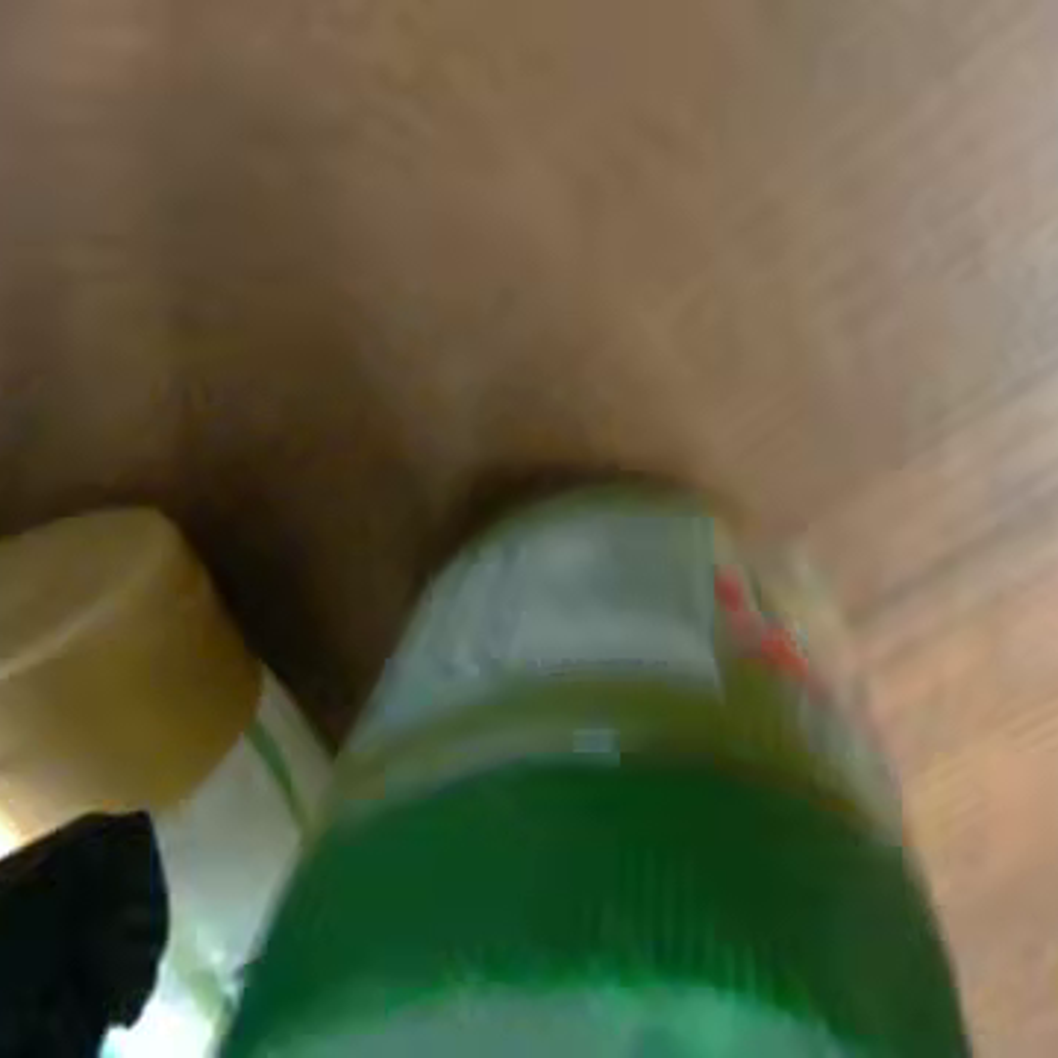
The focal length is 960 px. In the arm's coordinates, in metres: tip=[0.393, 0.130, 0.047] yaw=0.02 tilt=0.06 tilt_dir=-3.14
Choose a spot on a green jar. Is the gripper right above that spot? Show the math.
Green jar: at (606, 794)
Where the gripper would land: (633, 605)
Offset right in the image ≈ 0.000 m
Offset up in the image ≈ 0.015 m (measured in the arm's xy plane; from this camera angle, the point appears below the landing spot)
Image right, in the arm's axes = (cos(yaw), sin(yaw)) = (cos(0.02), sin(0.02)) = (1.000, 0.020)
Image up, in the arm's axes = (-sin(yaw), cos(yaw)) = (-0.020, 1.000)
Move = offset right × image right + offset up × image up = 0.000 × (1.000, 0.020) + 0.015 × (-0.020, 1.000) = (0.000, 0.015) m
Goal = tip + move = (0.393, 0.130) + (0.000, 0.015) = (0.393, 0.145) m
Distance to move = √(0.000² + 0.015²) = 0.015 m
Lined up (within 0.02 m)? 0.015 < 0.02, so yes
